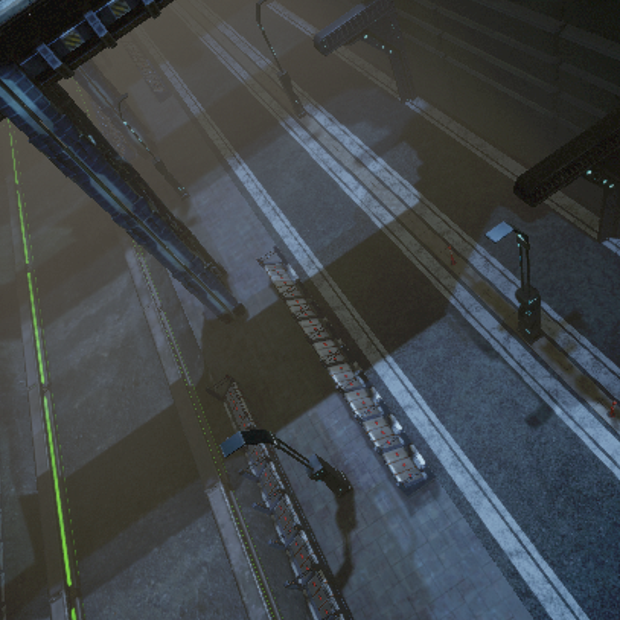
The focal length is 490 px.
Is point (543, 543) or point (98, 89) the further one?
point (98, 89)

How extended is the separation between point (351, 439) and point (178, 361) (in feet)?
31.0

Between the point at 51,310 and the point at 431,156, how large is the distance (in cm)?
2168

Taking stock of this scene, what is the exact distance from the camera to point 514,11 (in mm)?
14294

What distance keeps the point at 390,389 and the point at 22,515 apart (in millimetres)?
15907

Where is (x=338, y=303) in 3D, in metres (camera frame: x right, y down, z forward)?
(1.15, -0.20, 18.71)

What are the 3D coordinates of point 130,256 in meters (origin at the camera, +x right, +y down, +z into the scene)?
(-9.36, -2.75, 26.17)

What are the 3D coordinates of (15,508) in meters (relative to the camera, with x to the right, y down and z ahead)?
(-11.89, 8.09, 20.22)

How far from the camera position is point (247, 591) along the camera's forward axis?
1474cm

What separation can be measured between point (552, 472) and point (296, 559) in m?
7.68

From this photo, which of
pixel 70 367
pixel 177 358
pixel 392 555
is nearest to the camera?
pixel 392 555

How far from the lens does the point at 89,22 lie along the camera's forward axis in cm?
1180

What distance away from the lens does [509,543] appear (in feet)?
40.6

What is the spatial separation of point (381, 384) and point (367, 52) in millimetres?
18991

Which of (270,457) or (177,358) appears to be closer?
(270,457)

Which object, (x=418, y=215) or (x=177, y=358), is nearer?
(x=418, y=215)

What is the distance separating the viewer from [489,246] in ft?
57.1

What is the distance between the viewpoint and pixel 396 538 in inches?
532

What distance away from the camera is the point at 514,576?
1196 cm

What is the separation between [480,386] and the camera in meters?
14.9

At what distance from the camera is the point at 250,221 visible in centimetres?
2333

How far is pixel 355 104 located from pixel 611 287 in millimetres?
15733

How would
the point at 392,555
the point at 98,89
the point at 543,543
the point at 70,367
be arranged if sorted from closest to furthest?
the point at 543,543, the point at 392,555, the point at 70,367, the point at 98,89
